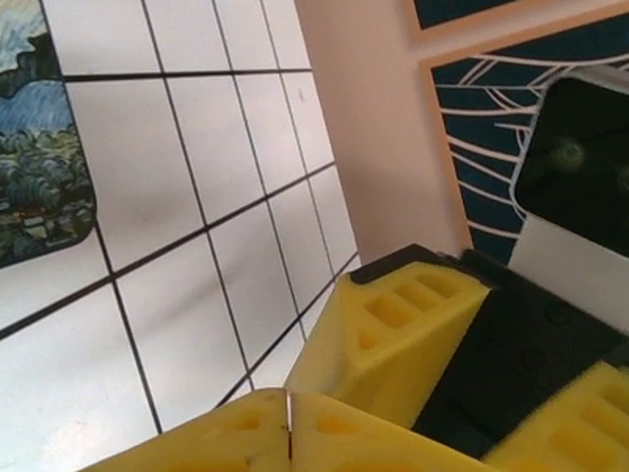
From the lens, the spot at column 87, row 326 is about 28.1 centimetres away.
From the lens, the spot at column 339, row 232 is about 63.7 centimetres away.
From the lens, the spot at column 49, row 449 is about 25.1 centimetres away.
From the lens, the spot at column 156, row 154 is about 35.7 centimetres away.
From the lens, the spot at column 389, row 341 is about 13.8 centimetres away.
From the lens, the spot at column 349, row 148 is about 71.2 centimetres away.
